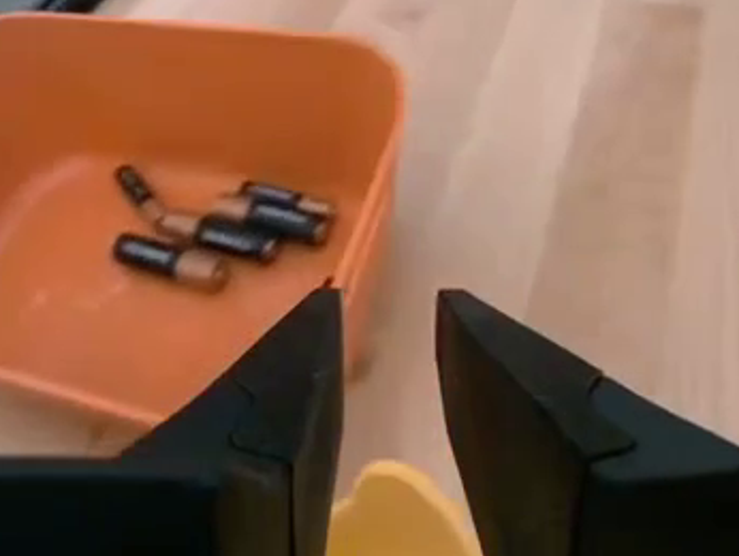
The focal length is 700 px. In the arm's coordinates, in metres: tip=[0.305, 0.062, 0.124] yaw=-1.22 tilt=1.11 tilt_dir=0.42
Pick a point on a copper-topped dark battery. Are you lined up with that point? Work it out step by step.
Copper-topped dark battery: pixel (210, 232)
Where the gripper would land if lowered straight down: (413, 459)
Error right in the image ≈ -0.075 m
Error up in the image ≈ 0.122 m
Image right, in the arm's axes = (cos(yaw), sin(yaw)) = (cos(-1.22), sin(-1.22)) = (0.344, -0.939)
Image up, in the arm's axes = (-sin(yaw), cos(yaw)) = (0.939, 0.344)
Move = error right × image right + error up × image up = -0.075 × (0.344, -0.939) + 0.122 × (0.939, 0.344) = (0.089, 0.112) m
Goal = tip + move = (0.305, 0.062) + (0.089, 0.112) = (0.394, 0.174) m
Distance to move = √(0.089² + 0.112²) = 0.143 m
Lined up (within 0.02 m)? 0.143 ≥ 0.02, so no
